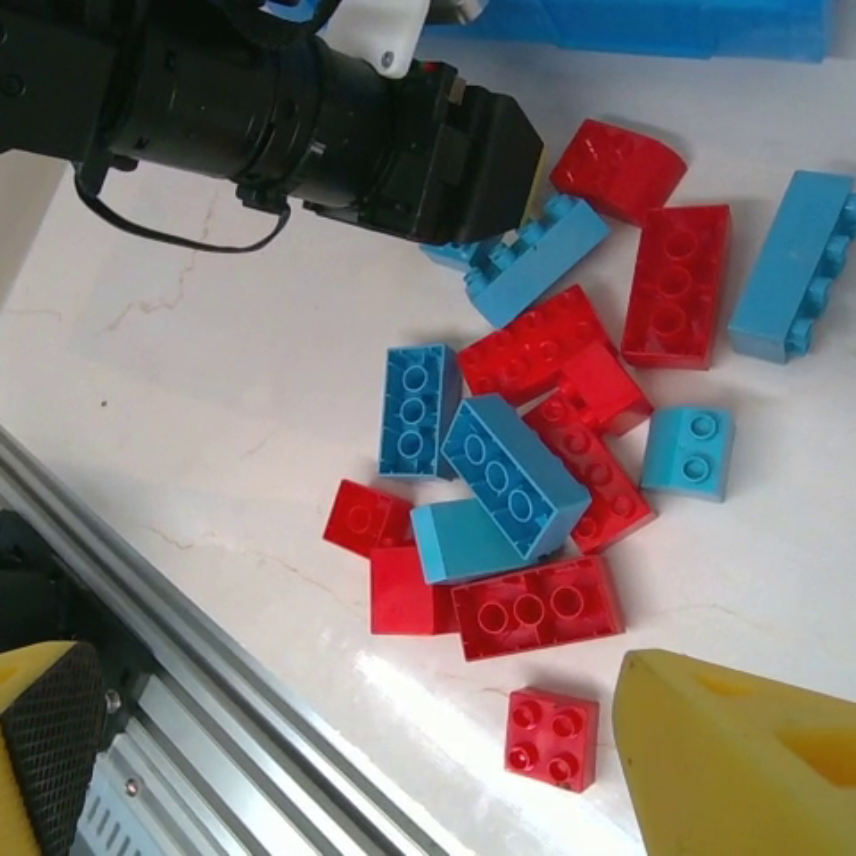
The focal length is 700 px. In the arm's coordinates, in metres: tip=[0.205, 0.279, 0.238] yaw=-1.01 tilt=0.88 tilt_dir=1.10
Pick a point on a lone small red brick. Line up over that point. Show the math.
Lone small red brick: at (550, 735)
Where the gripper would land: (652, 636)
Offset right in the image ≈ -0.039 m
Offset up in the image ≈ -0.038 m
Image right, in the arm's axes = (cos(yaw), sin(yaw)) = (cos(-1.01), sin(-1.01)) = (0.532, -0.847)
Image up, in the arm's axes = (-sin(yaw), cos(yaw)) = (0.847, 0.532)
Move = offset right × image right + offset up × image up = -0.039 × (0.532, -0.847) + (-0.038) × (0.847, 0.532) = (-0.053, 0.013) m
Target = tip + move = (0.205, 0.279) + (-0.053, 0.013) = (0.152, 0.292) m
Distance to move = √((-0.053)² + 0.013²) = 0.055 m
Lined up already (within 0.02 m)? 0.055 ≥ 0.02, so no
